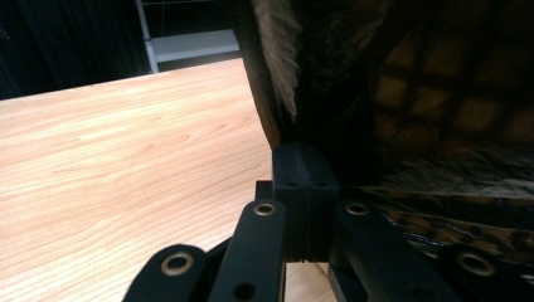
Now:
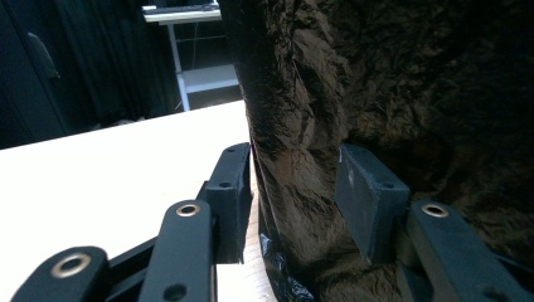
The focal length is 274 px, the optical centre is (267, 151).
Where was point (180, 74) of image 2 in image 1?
[149, 42]
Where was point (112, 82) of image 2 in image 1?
[72, 48]
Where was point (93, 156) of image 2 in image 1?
[68, 113]
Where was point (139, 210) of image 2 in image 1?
[127, 162]
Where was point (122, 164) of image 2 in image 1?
[102, 120]
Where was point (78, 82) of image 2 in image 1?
[31, 47]
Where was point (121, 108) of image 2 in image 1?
[84, 78]
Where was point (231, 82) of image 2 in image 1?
[203, 51]
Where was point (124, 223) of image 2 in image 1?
[113, 174]
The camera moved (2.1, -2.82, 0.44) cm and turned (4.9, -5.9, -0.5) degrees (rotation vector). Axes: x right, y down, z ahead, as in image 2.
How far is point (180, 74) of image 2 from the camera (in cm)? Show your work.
Same point in image 1: (149, 42)
Lens distortion: small
With the camera's turn undone = (149, 42) rotated by (-4.9, 5.9, 0.5) degrees = (185, 71)
Parallax in x = 185 - 180 = 5 px, too small to triangulate
Depth ≈ 169.1 cm
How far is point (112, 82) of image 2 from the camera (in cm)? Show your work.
Same point in image 1: (72, 48)
Lens distortion: small
With the camera's turn undone = (72, 48) rotated by (-4.9, 5.9, 0.5) degrees = (117, 78)
Parallax in x = 117 - 112 = 5 px, too small to triangulate
Depth ≈ 179.5 cm
